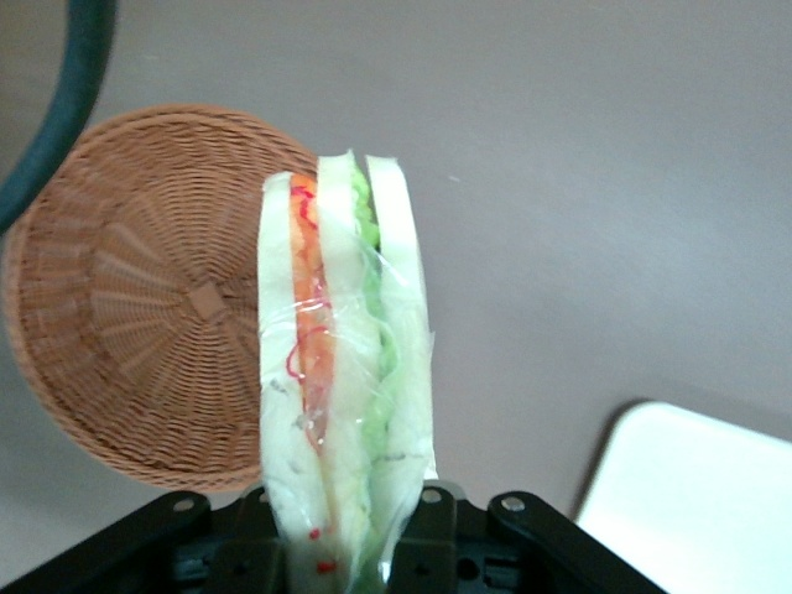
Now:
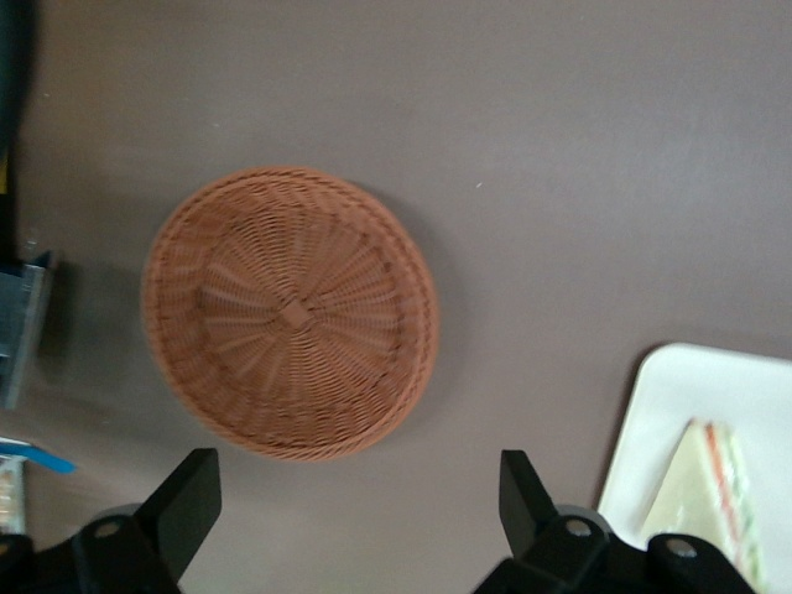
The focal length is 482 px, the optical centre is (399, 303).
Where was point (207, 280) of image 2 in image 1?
[104, 242]
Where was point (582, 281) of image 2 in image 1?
[559, 311]
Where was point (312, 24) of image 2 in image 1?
out of view
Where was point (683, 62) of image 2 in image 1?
[701, 76]
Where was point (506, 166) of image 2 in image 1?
[488, 161]
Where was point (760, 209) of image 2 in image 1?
[768, 256]
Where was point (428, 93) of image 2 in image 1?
[410, 62]
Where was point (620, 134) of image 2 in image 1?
[622, 145]
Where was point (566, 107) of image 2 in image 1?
[565, 104]
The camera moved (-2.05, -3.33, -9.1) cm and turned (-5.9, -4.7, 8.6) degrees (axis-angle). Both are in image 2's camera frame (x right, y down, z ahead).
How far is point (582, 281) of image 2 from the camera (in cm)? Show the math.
In image 1: (559, 311)
Lens distortion: small
With the camera's turn undone = (559, 311) rotated by (5.9, 4.7, -8.6) degrees = (601, 233)
Disparity in y = 233 - 281 = -48 px
Pixels from centre = 233 - 303 = -70 px
Depth = (focal length · move down - pixels from centre · move ahead) / disparity = (482 · (-3.33) - (-70) · (-9.1)) / (-48) = (-1605.06 - 637) / (-48) = -2242.06 / (-48) = 46.7 cm
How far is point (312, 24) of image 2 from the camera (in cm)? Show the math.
In image 1: out of view, so can't triangulate
Estimated depth ≈ 44.5 cm
